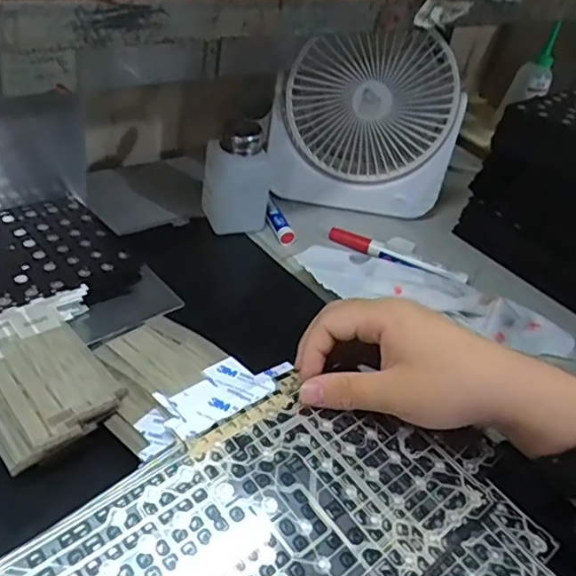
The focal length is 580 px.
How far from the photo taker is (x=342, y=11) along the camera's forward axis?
0.38 meters

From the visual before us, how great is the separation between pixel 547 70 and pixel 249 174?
551 mm

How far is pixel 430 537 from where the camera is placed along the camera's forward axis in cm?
30.0

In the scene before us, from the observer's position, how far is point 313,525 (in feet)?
0.95

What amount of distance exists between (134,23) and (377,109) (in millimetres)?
317

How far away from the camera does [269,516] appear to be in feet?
0.95

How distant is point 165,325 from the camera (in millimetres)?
402

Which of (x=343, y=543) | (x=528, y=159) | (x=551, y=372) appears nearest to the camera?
(x=343, y=543)

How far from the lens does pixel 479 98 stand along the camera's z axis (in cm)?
104.5

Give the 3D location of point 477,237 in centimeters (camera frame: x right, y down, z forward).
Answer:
(20.6, -5.5, 62.4)

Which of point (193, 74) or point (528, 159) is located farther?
point (193, 74)

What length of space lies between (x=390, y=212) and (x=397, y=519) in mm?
405

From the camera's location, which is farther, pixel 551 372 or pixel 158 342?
pixel 158 342

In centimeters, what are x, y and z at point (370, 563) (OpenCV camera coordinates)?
(4.1, 13.5, 28.4)

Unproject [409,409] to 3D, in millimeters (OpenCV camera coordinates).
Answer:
(69, 69, 328)

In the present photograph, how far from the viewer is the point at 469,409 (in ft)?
1.05

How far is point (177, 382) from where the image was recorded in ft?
1.14

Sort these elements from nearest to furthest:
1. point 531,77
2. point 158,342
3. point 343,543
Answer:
point 343,543 < point 158,342 < point 531,77

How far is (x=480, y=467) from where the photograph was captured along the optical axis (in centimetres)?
34.1

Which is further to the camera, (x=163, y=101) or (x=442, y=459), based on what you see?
(x=163, y=101)

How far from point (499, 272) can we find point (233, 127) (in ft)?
1.03

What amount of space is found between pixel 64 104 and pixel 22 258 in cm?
15.3

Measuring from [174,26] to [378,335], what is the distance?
0.21 m
